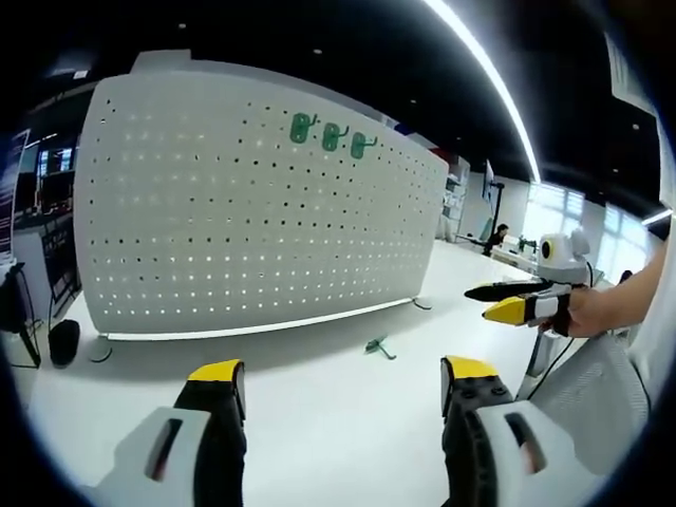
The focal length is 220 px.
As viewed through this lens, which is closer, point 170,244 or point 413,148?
point 170,244

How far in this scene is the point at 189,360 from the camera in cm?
22.9

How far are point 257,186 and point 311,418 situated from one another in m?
0.289

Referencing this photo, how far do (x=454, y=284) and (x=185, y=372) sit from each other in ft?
2.778

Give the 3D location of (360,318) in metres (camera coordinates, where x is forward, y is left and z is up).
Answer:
(0.442, -0.040, -0.122)

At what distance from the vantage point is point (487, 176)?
65.03 inches

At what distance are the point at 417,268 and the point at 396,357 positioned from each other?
265 mm

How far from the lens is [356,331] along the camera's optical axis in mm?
397

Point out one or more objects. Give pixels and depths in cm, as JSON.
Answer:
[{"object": "white table", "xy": [317, 412], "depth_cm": 21.2}, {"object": "white pegboard", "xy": [254, 211], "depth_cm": 27.5}]

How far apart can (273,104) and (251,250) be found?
0.203 m

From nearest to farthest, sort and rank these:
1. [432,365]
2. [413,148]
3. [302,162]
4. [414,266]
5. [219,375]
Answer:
[219,375], [302,162], [432,365], [413,148], [414,266]

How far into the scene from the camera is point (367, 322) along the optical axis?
1.410ft

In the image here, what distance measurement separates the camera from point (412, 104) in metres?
2.694

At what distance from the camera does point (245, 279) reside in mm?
299

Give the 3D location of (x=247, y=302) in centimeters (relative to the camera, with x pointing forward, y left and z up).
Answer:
(31.1, 14.0, -6.7)

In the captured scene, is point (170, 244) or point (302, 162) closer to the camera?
point (170, 244)

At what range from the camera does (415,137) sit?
147.66 inches

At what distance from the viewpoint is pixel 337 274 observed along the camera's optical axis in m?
0.392
